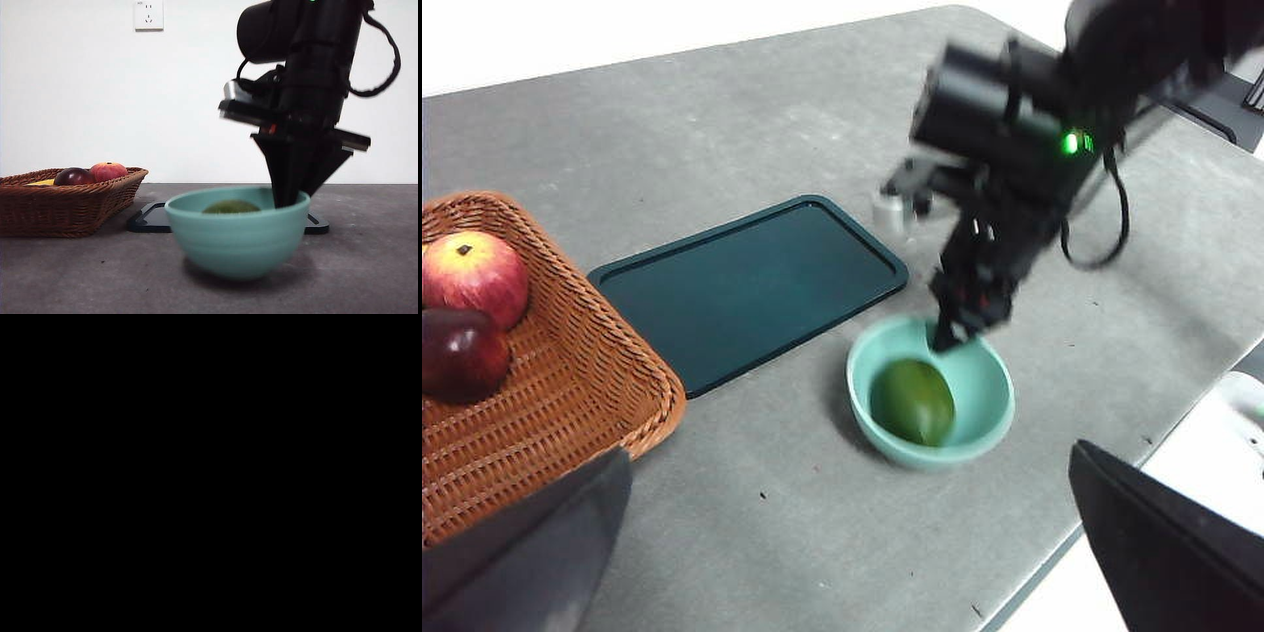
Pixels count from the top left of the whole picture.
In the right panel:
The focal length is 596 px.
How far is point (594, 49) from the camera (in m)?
0.78
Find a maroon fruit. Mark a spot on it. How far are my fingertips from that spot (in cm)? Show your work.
Where the fingertips would meet: at (857, 460), depth ≈ 12.3 cm
Maroon fruit: at (462, 357), depth ≈ 38.8 cm
Ahead = object depth - fingertip depth = 38.8 - 12.3 = 26.5 cm
Right of the fingertips ≈ -25.3 cm
Down from the fingertips ≈ -0.3 cm
Total distance = √(ahead² + right² + down²) = √(26.5² + (-25.3)² + (-0.3)²) = 36.6 cm
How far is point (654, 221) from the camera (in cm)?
59.6
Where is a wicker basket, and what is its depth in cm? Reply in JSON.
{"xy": [542, 410], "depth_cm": 42.4}
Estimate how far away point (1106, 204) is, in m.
0.74
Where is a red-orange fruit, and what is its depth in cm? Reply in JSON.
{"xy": [474, 270], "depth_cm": 41.9}
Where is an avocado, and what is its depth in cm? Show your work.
Position in the image: (911, 401)
Opposite edges: (874, 381), (954, 421)
Apparent size = √((954 - 874)² + (421 - 381)²) = 89 px
Physical size ≈ 6.7 cm
Depth = focal length × physical size / apparent size = 596 × 6.7 / 89 = 44.9 cm
